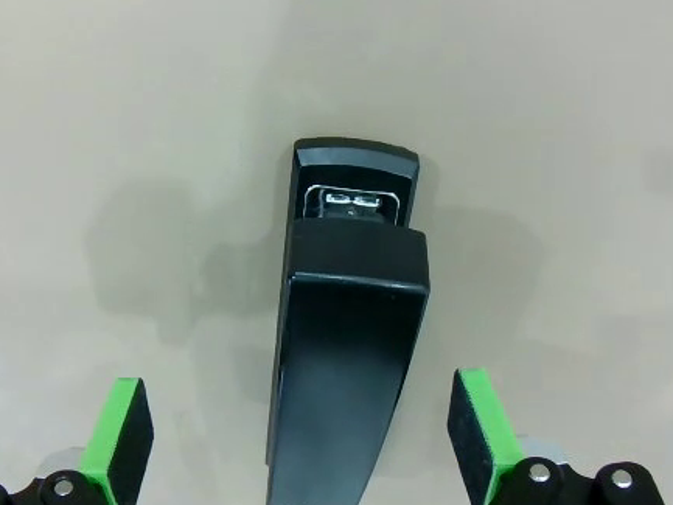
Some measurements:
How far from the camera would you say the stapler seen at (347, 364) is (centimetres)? 11.7 cm
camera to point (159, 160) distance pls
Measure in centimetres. 14.5 cm
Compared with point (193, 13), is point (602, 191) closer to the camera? no
